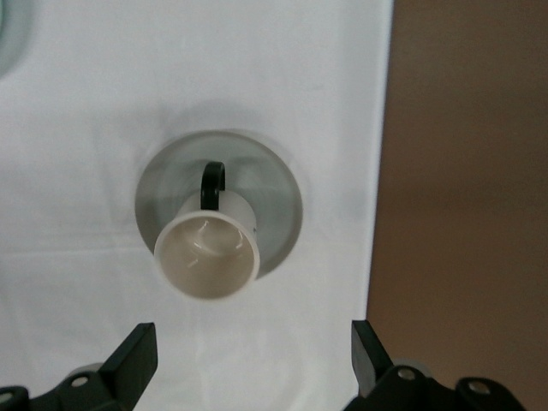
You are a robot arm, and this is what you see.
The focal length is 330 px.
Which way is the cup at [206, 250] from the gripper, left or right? left
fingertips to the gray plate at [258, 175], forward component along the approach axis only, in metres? 0.203
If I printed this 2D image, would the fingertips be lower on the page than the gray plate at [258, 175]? yes
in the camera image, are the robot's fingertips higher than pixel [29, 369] yes
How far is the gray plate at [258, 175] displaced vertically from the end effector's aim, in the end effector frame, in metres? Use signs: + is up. +0.071
